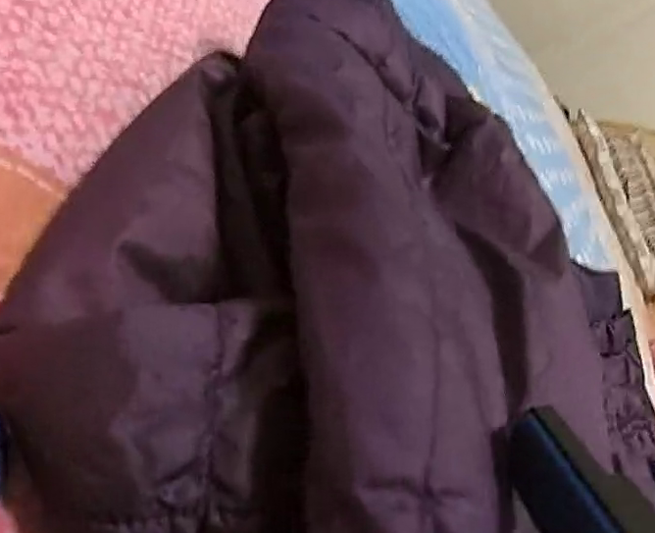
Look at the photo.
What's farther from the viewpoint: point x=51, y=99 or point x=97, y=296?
Probably point x=51, y=99.

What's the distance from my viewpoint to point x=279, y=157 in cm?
Roughly 13.7 cm.

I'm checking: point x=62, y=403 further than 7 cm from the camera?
yes

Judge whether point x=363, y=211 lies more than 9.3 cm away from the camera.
yes

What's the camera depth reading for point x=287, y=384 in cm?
Around 11.0 cm.

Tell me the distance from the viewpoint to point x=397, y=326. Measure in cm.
It's 10.8 cm away.

